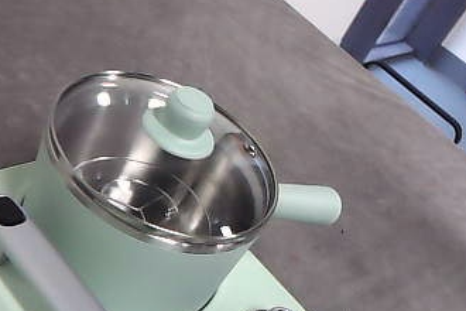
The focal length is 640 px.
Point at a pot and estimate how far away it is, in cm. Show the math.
Location: (172, 212)
Edge pixels: (82, 79), (232, 265)
Size in the image = sqrt((232 - 82)^2 + (265 - 79)^2) = 239 px
True size ≈ 15.9 cm
Depth = focal length * true size / size in the image = 640 * 15.9 / 239 = 42.6 cm
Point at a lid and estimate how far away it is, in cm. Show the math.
Location: (172, 160)
Edge pixels: (50, 129), (275, 195)
Size in the image = sqrt((275 - 50)^2 + (195 - 129)^2) = 234 px
True size ≈ 14.9 cm
Depth = focal length * true size / size in the image = 640 * 14.9 / 234 = 40.8 cm
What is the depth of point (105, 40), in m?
0.764
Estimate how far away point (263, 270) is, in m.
0.516
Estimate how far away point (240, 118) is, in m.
0.771
